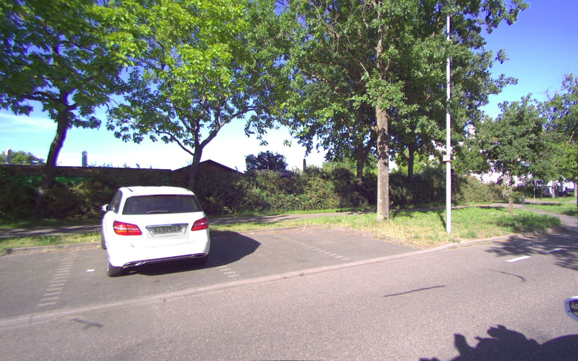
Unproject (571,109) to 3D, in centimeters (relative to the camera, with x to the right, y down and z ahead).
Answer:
(1760, -443, 1860)

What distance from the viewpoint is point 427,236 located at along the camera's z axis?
8578 millimetres

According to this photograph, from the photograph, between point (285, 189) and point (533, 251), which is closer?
point (533, 251)

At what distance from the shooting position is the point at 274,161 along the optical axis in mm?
27588

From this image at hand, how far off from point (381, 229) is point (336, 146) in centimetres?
1669

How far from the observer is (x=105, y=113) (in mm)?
15382

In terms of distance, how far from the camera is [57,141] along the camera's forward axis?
12.2m

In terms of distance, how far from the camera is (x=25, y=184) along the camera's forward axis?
1186 cm

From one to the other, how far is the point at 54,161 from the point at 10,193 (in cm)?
185

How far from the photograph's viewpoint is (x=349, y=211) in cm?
1679

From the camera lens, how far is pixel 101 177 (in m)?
13.2

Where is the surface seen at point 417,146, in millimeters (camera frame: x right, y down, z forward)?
(10273, -2874, 24194)

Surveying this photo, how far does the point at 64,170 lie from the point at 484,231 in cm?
1718

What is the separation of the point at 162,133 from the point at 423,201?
1961cm

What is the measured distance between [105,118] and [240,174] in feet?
25.1

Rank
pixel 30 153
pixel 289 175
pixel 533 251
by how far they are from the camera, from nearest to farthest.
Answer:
pixel 533 251 → pixel 289 175 → pixel 30 153

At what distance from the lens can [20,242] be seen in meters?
7.41

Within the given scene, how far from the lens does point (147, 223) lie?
5075 mm

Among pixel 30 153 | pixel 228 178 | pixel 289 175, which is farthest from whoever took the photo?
pixel 30 153

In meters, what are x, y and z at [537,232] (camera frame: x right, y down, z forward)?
(8.90, 1.71, 10.71)

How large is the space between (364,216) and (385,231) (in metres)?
2.99

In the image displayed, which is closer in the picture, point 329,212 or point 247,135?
point 329,212

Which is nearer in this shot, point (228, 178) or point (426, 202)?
point (228, 178)
